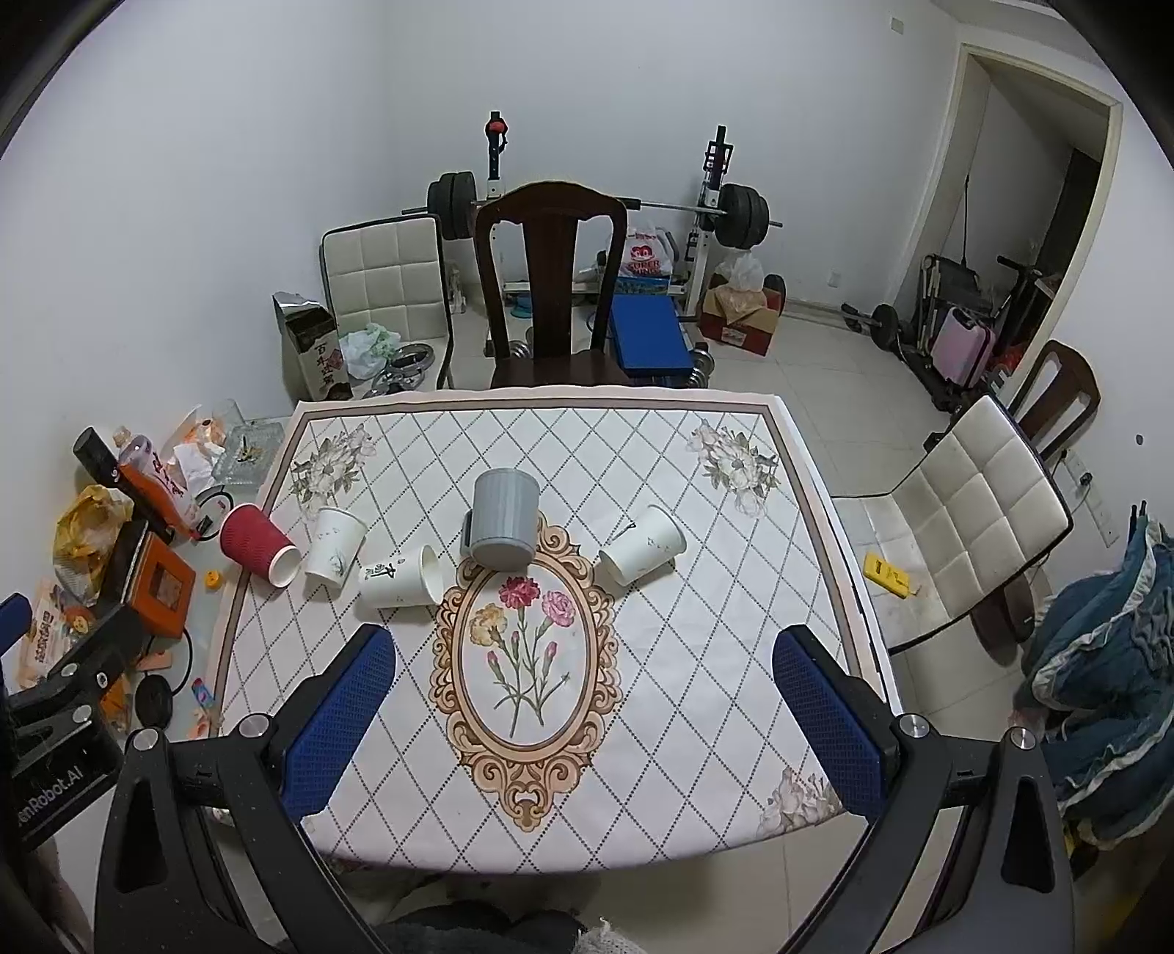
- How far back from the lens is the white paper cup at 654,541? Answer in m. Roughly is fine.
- roughly 0.53 metres
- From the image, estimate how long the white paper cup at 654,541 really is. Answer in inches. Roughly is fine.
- roughly 4 inches
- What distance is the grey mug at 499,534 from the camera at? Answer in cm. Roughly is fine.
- roughly 51 centimetres
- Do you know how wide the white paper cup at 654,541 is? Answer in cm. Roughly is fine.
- roughly 6 centimetres
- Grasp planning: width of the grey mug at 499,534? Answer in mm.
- roughly 89 millimetres
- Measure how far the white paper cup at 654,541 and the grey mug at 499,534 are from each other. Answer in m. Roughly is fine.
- roughly 0.18 metres
